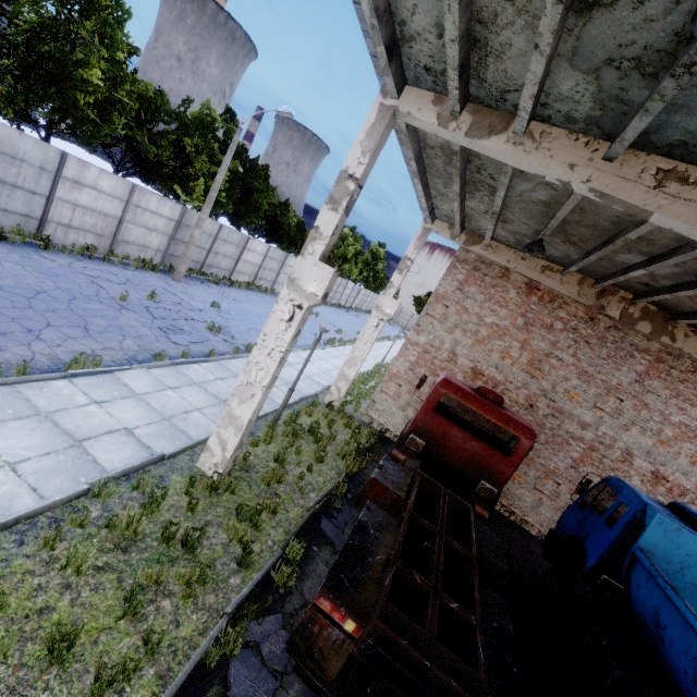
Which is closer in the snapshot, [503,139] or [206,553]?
[503,139]

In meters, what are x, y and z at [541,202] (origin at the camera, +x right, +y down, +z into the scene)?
(4.18, -3.17, 7.54)

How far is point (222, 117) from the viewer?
2206cm

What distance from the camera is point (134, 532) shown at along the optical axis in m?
5.25

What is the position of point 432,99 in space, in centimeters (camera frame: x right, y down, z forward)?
(133, -393, 550)

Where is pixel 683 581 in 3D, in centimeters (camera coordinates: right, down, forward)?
(650, 451, 676)

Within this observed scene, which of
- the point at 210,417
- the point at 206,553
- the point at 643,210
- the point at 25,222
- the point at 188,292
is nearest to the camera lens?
the point at 643,210

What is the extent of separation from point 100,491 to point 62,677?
239 cm

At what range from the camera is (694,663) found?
16.5 ft

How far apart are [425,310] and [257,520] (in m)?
9.45

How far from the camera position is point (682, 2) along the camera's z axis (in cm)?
293

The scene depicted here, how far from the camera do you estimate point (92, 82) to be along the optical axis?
560 inches

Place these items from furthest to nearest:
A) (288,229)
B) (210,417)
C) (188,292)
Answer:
(288,229) → (188,292) → (210,417)

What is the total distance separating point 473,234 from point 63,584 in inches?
505

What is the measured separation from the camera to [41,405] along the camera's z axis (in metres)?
6.64

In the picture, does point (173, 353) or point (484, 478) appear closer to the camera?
point (484, 478)

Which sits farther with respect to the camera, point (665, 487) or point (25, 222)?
point (25, 222)

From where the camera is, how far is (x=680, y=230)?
4.78 metres

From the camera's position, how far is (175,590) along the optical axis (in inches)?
191

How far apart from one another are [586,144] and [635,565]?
7799 millimetres

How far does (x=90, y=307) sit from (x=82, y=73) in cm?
1055

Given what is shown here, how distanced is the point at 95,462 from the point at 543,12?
28.0 feet

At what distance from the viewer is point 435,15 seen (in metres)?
4.14
